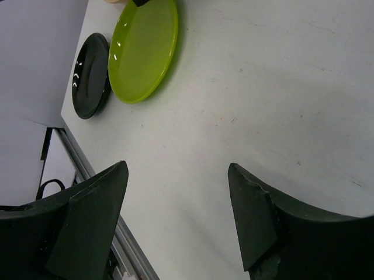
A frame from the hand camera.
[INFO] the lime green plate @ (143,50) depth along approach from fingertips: 20.7 cm
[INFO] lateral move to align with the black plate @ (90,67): Left 17.4 cm
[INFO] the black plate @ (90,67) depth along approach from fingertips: 29.2 cm
